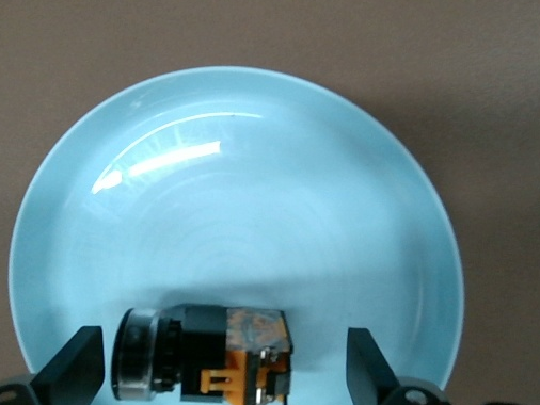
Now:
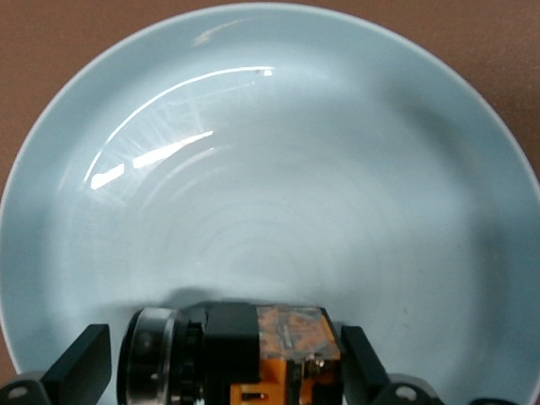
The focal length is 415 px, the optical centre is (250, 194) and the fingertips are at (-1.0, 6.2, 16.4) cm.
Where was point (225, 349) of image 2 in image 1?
[198, 342]
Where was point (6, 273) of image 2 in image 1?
[19, 276]
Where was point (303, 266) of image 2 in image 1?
[266, 275]
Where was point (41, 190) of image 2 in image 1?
[50, 206]
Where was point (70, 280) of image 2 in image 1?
[72, 283]
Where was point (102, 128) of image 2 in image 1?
[104, 157]
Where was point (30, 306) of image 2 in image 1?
[38, 304]
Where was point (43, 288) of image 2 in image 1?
[49, 289]
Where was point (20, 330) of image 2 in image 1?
[29, 325]
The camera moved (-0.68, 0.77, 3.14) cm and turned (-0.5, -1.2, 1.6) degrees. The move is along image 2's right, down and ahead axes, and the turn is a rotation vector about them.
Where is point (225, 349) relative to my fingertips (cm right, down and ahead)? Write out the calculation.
Same point in image 1: (198, 342)
Lens distortion: small
Corrected for the turn = (198, 342) rotated by (0.5, 1.2, -1.6) degrees = (211, 339)
Shift in x = 211 - 225 = -14 px
Pixels from centre = 211 - 250 = -39 px
Depth = (focal length × move right - pixels from centre × move ahead) / shift = (415 × (-0.68) - (-39) × 3.14) / (-14) = (-282.2 - (-122.46)) / (-14) = -159.74 / (-14) = 11.4 cm
Right of the camera = (x - centre x) × depth / focal length = (225 - 250) × 11.4 / 415 = -0.7 cm
Down from the camera = (y - centre y) × depth / focal length = (349 - 194) × 11.4 / 415 = 4.3 cm
From the fingertips = (right, down, depth) - fingertips = (-0.7, 4.3, 11.4) - (-1.0, 6.2, 16.4) = (0.3, -1.9, -5.0) cm
Between the fingers? no
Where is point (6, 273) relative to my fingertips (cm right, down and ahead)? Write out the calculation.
Same point in image 1: (19, 276)
Lens distortion: small
Corrected for the turn = (19, 276) rotated by (0.5, 1.2, -1.6) degrees = (33, 278)
Shift in x = 33 - 6 = 27 px
Pixels from centre = 33 - 250 = -217 px
Depth = (focal length × move right - pixels from centre × move ahead) / shift = (415 × (-0.68) - (-217) × 3.14) / 27 = (-282.2 - (-681.38)) / 27 = 399.18 / 27 = 14.8 cm
Right of the camera = (x - centre x) × depth / focal length = (6 - 250) × 14.8 / 415 = -8.7 cm
Down from the camera = (y - centre y) × depth / focal length = (273 - 194) × 14.8 / 415 = 2.8 cm
From the fingertips = (right, down, depth) - fingertips = (-8.7, 2.8, 14.8) - (-1.0, 6.2, 16.4) = (-7.7, -3.4, -1.6) cm
Between the fingers? no
